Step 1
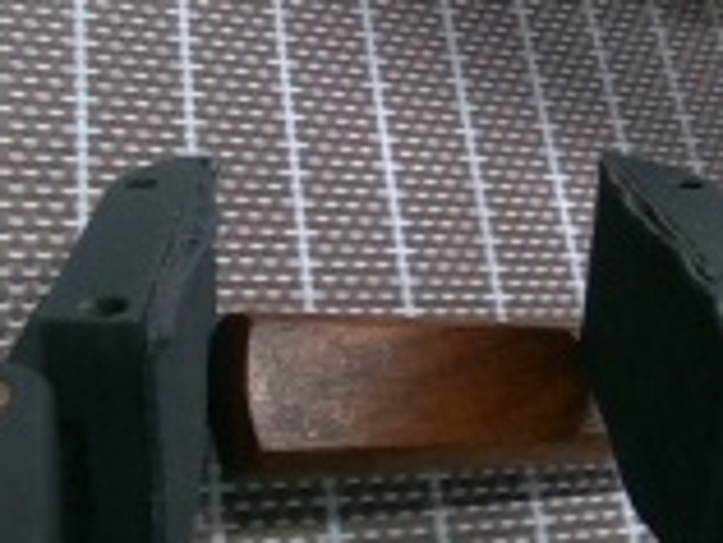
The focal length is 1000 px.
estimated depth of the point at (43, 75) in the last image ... 11.4 cm
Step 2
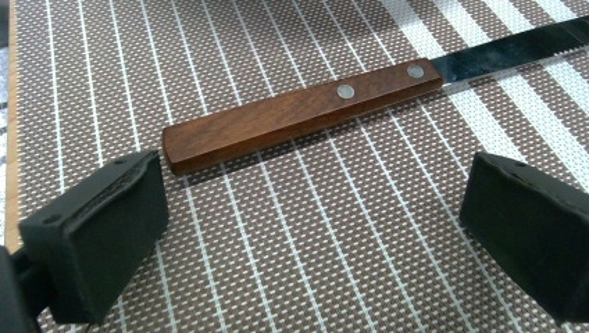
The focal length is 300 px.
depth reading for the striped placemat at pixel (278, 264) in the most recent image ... 8.9 cm
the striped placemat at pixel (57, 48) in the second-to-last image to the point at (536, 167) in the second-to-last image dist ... 6.5 cm
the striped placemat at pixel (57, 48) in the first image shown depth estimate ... 11.6 cm
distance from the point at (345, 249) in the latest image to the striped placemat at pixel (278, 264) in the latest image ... 2.1 cm
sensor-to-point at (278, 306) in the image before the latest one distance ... 11.5 cm
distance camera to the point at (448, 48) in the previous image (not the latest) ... 14.0 cm
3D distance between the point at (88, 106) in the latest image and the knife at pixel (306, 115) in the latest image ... 8.1 cm
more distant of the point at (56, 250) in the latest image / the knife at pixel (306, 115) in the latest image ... the knife at pixel (306, 115) in the latest image
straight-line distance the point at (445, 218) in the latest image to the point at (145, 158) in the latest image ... 9.1 cm
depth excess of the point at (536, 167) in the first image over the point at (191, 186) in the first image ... 4.5 cm
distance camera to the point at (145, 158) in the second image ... 7.8 cm
